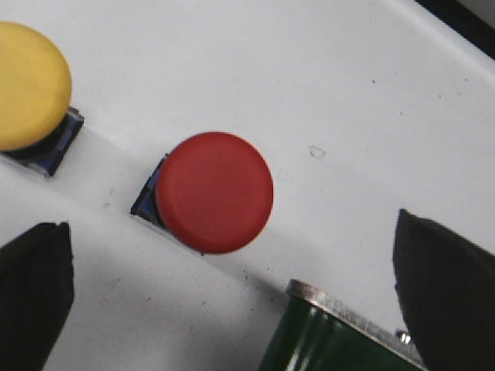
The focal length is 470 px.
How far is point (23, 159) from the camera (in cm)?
17.4
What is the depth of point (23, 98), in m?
0.138
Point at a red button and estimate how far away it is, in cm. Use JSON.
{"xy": [214, 187], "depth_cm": 14.8}
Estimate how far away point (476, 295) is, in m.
0.078
